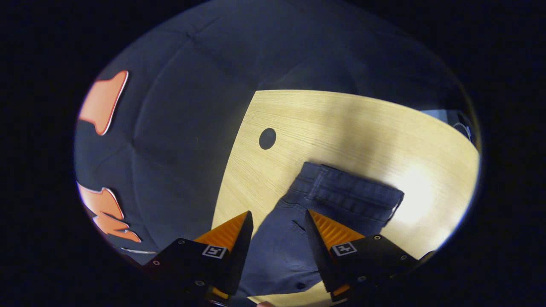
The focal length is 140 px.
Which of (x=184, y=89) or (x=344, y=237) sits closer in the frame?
(x=344, y=237)

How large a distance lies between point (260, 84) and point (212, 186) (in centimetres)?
41.0

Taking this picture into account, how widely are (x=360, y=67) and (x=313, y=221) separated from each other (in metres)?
0.64

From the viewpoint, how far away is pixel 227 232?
99 millimetres

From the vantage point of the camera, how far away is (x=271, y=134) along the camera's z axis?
1.025 ft

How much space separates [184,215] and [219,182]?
0.20 m

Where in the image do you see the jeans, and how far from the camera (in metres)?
[341,196], 0.180 metres

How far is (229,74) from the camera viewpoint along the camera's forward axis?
29.0cm

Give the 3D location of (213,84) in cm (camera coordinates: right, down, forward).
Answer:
(-15.4, -21.0, 27.5)

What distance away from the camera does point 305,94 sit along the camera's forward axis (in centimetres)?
26.9

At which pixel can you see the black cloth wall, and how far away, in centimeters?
(179,140), 27.6 centimeters

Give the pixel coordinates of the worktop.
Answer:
[362,123]

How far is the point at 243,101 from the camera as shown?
0.37 meters

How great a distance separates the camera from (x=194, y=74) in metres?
0.22

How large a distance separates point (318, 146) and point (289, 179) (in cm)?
8.9

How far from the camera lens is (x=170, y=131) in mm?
248

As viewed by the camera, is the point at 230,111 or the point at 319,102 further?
the point at 230,111

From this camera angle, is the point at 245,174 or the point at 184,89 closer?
the point at 184,89

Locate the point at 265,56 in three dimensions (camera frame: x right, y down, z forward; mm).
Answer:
(-27, -348, 304)

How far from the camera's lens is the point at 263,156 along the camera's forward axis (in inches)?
12.49
